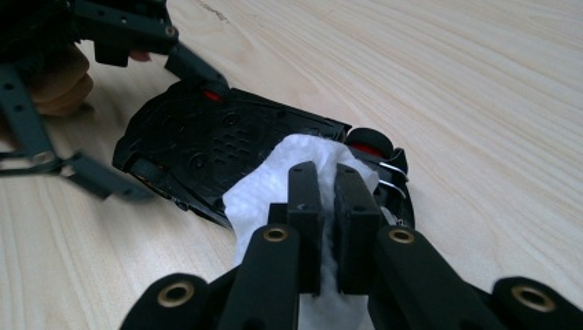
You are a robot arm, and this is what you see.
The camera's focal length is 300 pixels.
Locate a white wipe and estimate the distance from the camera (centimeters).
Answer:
275,179, 9.4 cm
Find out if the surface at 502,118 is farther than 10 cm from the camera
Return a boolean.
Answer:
true
